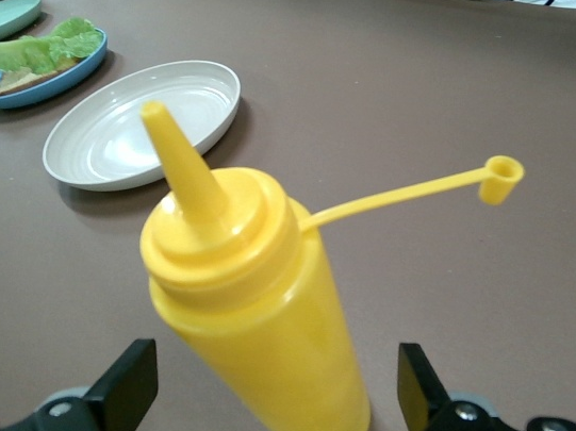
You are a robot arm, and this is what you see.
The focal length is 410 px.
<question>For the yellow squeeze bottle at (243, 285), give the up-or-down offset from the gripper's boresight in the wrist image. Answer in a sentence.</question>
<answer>Viewed through the wrist-mounted camera, the yellow squeeze bottle at (243, 285) is displaced vertically from the gripper's boresight by 49 millimetres up.</answer>
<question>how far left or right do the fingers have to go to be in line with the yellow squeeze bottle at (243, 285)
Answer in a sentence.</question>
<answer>I need to move sideways to line up with the yellow squeeze bottle at (243, 285), and the move is 4 millimetres to the left.</answer>
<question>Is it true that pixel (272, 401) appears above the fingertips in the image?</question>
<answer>No.</answer>
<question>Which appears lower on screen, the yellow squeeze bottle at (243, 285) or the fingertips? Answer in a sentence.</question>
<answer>In the frame, the fingertips appear lower than the yellow squeeze bottle at (243, 285).</answer>
